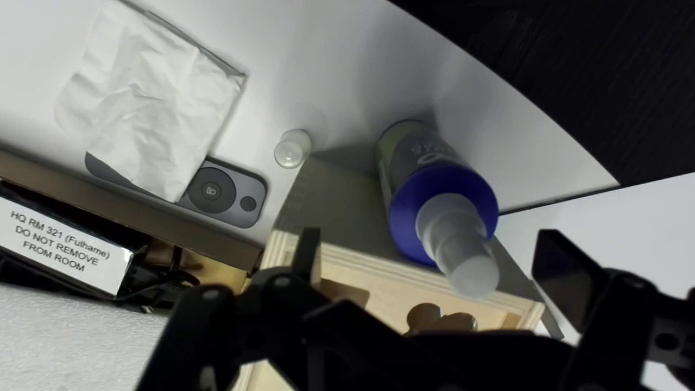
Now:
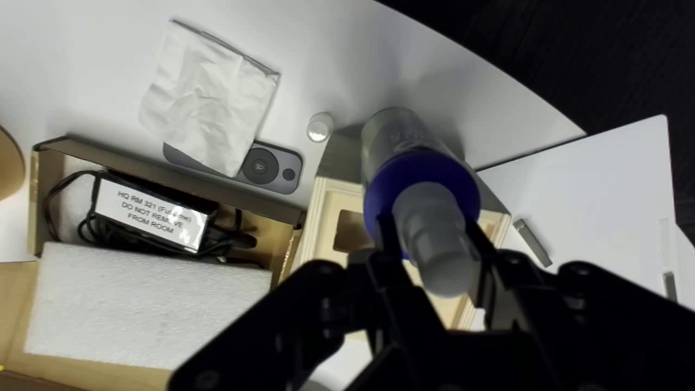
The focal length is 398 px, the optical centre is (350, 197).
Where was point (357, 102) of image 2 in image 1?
[344, 121]
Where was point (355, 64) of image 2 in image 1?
[345, 73]
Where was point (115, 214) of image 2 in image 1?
[6, 241]
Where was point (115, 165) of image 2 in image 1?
[14, 176]
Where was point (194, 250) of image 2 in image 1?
[112, 294]
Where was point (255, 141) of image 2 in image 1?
[207, 158]
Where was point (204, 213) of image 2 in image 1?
[129, 248]
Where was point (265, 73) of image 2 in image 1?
[227, 73]
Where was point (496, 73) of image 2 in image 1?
[519, 101]
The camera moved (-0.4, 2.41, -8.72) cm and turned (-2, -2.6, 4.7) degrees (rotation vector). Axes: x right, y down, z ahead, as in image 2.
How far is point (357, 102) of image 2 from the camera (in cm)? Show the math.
Match in image 1: (344, 121)
Lens distortion: small
Corrected for the turn = (344, 121) rotated by (2, 2.6, -4.7) degrees = (355, 107)
Disparity in y = 107 − 102 = 5 px, too small to triangulate
Depth ≈ 39.5 cm
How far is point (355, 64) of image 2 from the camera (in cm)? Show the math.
Match in image 1: (345, 73)
Lens distortion: small
Corrected for the turn = (345, 73) rotated by (2, 2.6, -4.7) degrees = (352, 58)
Disparity in y = 58 − 64 = -6 px, too small to triangulate
Depth ≈ 38.2 cm
